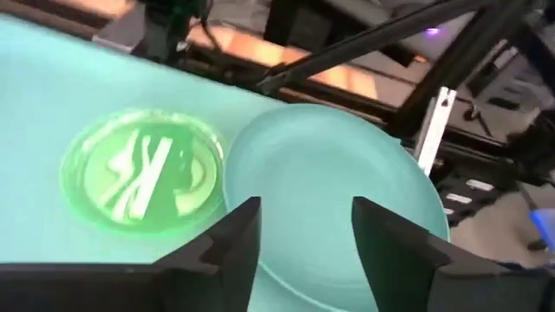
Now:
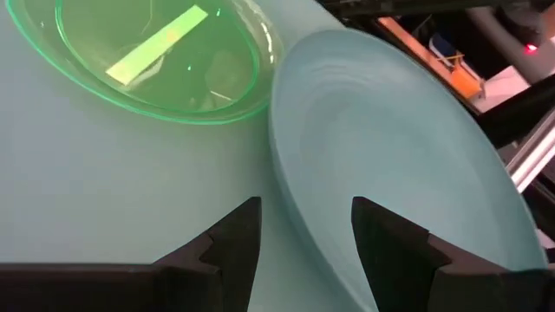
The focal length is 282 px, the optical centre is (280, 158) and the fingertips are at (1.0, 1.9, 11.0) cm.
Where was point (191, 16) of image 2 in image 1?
[163, 146]
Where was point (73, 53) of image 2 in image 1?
[103, 212]
